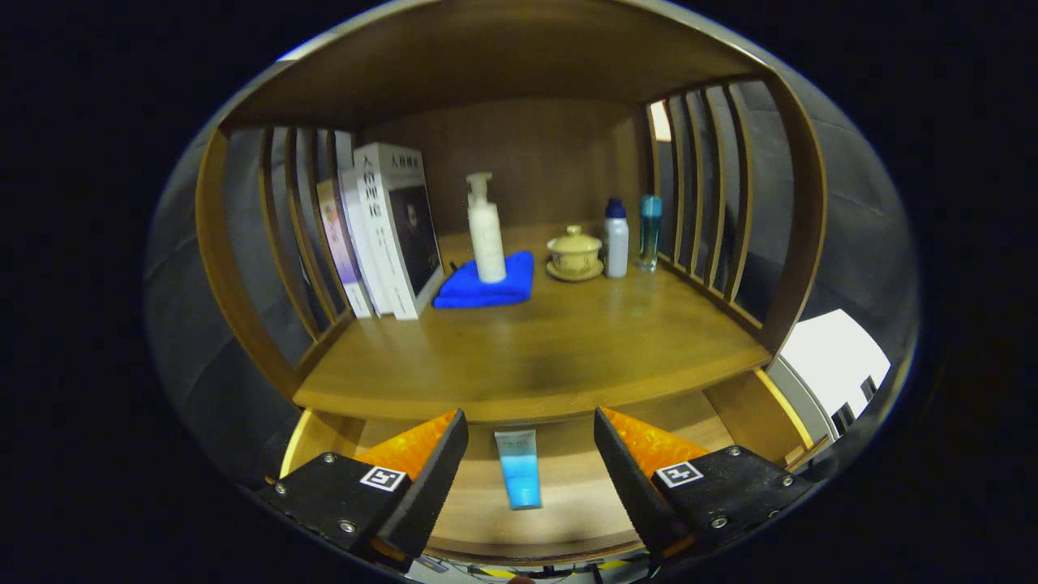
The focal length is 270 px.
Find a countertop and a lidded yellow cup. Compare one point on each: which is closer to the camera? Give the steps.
Countertop: at (535, 357), depth ≈ 25.5 cm
Lidded yellow cup: at (574, 253), depth ≈ 37.1 cm
Comparison: 25.5 < 37.1
Answer: countertop
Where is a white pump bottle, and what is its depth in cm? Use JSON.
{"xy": [485, 231], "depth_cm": 36.0}
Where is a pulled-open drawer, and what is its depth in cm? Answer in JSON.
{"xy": [568, 495], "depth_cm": 20.1}
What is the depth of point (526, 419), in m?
0.189
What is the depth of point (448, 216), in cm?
44.7
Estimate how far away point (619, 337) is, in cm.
26.8
